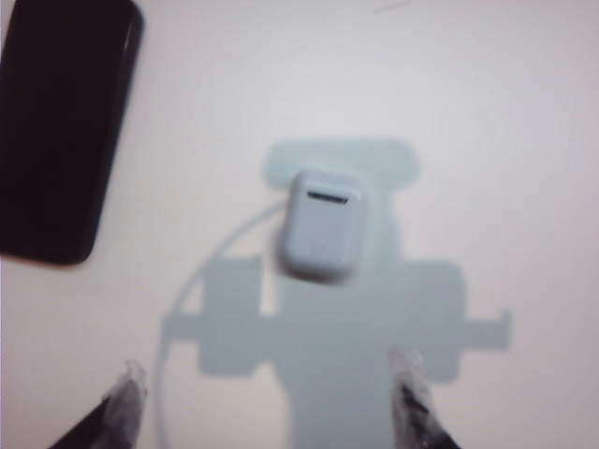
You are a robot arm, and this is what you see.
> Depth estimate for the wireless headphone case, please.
Approx. 22.6 cm.
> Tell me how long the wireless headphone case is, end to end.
Approx. 6.3 cm.
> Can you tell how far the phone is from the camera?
Approx. 25.5 cm.
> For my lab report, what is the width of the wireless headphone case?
Approx. 4.3 cm.
